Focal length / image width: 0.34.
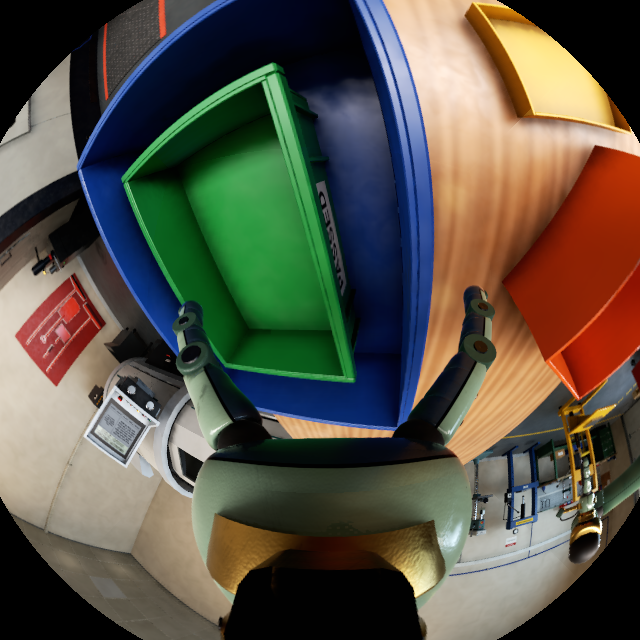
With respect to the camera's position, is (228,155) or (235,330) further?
(235,330)

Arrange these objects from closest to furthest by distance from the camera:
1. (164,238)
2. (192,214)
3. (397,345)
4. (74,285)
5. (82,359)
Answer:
(164,238), (192,214), (397,345), (74,285), (82,359)

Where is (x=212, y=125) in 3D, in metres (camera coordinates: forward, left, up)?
(0.119, 0.091, 0.165)

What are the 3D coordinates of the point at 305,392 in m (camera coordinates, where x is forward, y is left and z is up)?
(0.295, 0.020, -0.101)

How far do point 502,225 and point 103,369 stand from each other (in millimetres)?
5161

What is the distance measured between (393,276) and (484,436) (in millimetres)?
590

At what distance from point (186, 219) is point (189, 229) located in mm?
14

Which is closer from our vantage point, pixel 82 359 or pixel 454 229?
pixel 454 229

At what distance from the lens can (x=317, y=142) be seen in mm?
153

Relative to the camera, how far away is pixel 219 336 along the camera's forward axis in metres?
0.291

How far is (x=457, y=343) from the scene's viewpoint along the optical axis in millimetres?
270

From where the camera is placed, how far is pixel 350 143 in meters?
0.151

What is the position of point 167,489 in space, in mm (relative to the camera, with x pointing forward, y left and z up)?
(3321, 3737, -4153)

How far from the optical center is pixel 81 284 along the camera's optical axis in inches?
87.72

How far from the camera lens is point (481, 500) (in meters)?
2.049

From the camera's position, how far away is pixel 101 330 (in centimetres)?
270.8

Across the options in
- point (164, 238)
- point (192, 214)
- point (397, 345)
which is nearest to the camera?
point (164, 238)

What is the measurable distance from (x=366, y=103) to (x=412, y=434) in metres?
0.225

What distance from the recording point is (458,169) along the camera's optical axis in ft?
0.456

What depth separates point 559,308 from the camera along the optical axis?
10.5 centimetres

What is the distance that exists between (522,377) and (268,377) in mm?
455

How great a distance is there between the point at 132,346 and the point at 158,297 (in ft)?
13.220

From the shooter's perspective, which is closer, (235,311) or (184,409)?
(235,311)
